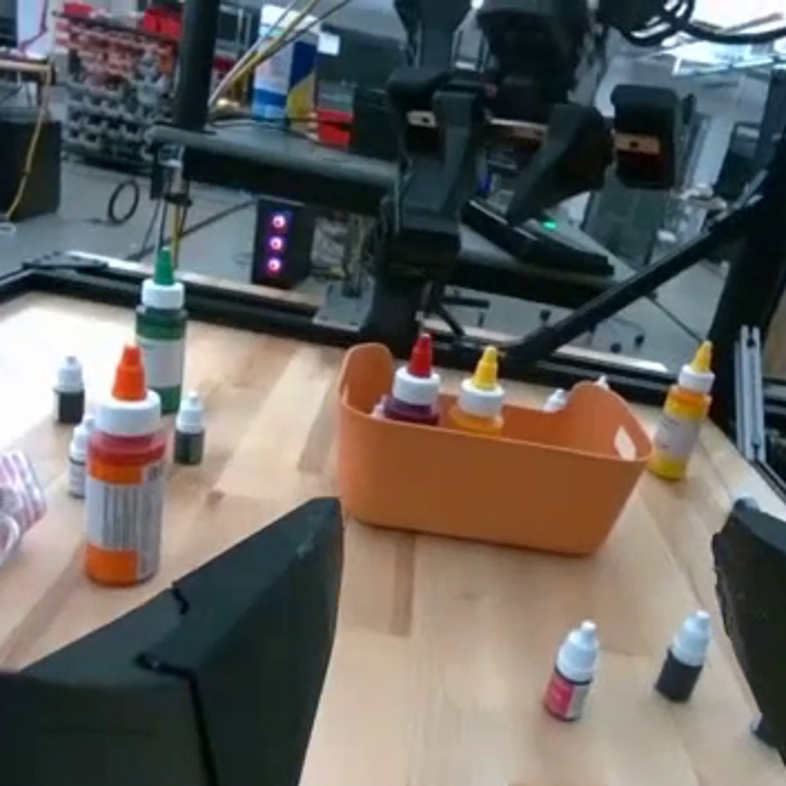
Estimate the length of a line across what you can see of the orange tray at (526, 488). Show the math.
True size ≈ 19.1 cm
Edge pixels: (337, 427), (635, 482)
Size in pixels = √((635 - 337)² + (482 - 427)²) = 303 px
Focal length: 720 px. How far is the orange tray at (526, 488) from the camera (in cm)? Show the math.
Distance from the camera = focal length · true size / size in pixels = 720 · 19.1 / 303 = 45.4 cm
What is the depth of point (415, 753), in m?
0.328
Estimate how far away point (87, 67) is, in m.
3.335
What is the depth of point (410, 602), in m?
0.419
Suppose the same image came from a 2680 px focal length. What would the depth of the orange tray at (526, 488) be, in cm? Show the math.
Distance from the camera = focal length · true size / size in pixels = 2680 · 19.1 / 303 = 168.9 cm
